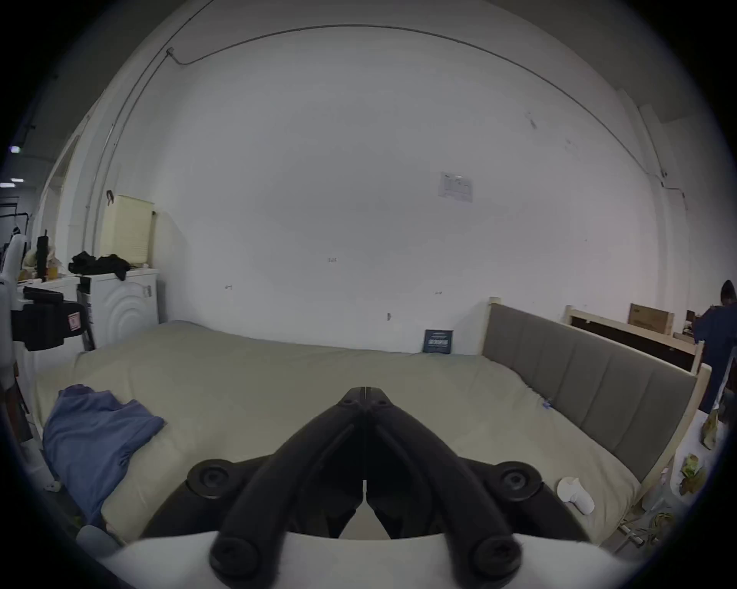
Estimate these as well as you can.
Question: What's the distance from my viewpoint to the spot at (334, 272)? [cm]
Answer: Roughly 117.4 cm.

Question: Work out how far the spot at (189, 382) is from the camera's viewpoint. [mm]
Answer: Roughly 555 mm.

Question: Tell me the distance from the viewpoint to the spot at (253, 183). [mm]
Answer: Roughly 1096 mm.

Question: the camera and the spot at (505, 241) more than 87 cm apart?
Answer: Yes.

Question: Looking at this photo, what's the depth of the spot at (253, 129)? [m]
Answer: Roughly 1.041 m.

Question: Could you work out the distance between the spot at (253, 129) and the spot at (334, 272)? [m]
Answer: Roughly 1.142 m.

